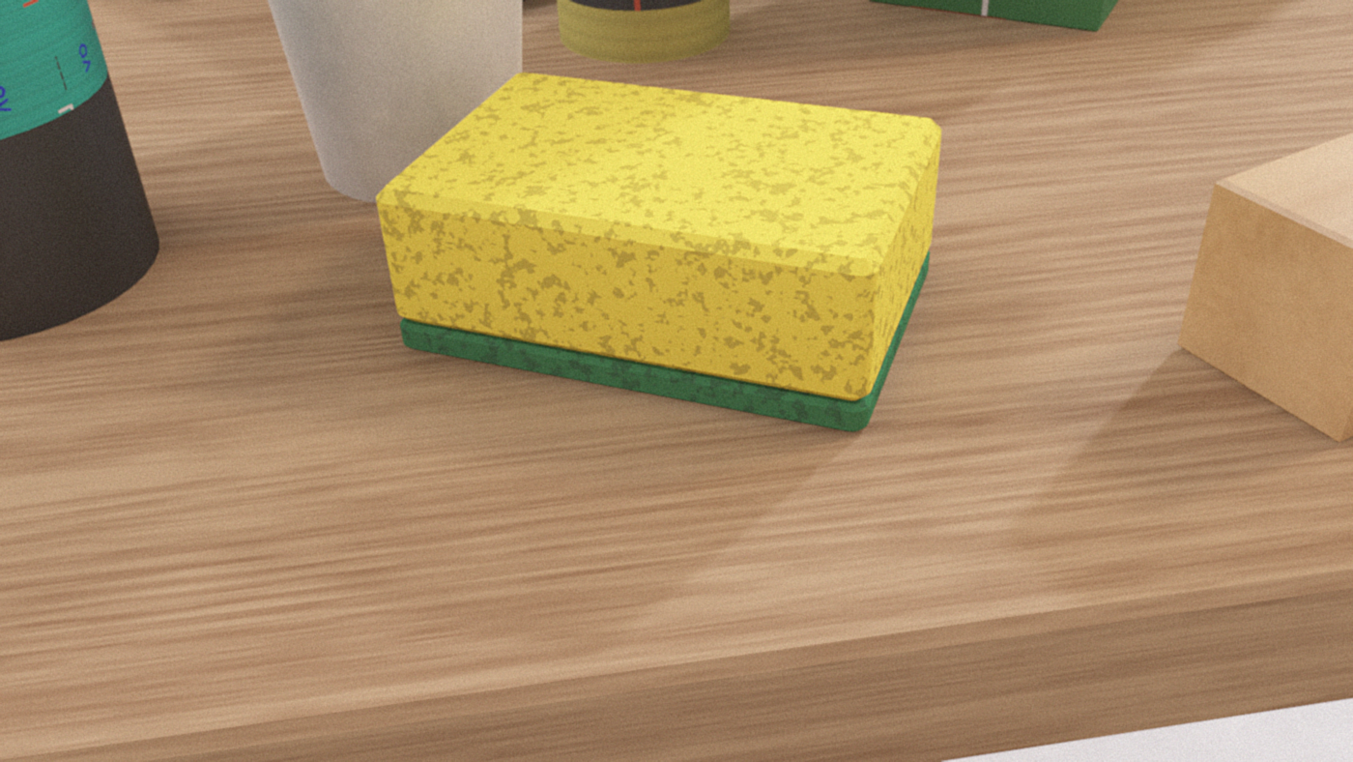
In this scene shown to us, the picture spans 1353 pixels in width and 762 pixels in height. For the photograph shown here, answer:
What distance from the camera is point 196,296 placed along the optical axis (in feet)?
0.87

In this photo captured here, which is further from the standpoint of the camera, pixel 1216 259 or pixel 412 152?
pixel 412 152

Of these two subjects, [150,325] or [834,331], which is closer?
[834,331]

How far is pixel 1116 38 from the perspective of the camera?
0.36 meters

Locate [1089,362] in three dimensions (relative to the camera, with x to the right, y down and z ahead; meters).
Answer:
(0.076, -0.003, 0.235)

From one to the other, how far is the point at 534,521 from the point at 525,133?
0.08 meters

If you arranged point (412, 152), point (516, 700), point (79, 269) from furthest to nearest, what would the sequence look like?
point (412, 152), point (79, 269), point (516, 700)

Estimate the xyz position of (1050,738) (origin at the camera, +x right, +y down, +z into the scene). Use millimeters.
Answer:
(58, 55, 199)

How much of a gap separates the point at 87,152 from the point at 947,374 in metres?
0.17

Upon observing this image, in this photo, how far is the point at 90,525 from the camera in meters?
0.21

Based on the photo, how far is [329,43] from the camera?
27.1cm

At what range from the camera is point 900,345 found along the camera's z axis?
0.24 m

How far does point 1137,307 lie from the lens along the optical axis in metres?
0.25

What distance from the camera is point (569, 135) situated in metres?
0.24

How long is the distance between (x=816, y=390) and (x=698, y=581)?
43 mm

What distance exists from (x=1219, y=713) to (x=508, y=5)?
0.20m

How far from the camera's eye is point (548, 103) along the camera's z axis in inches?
10.05

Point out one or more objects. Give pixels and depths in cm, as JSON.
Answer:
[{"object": "sponge", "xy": [670, 244], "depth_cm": 21.1}]
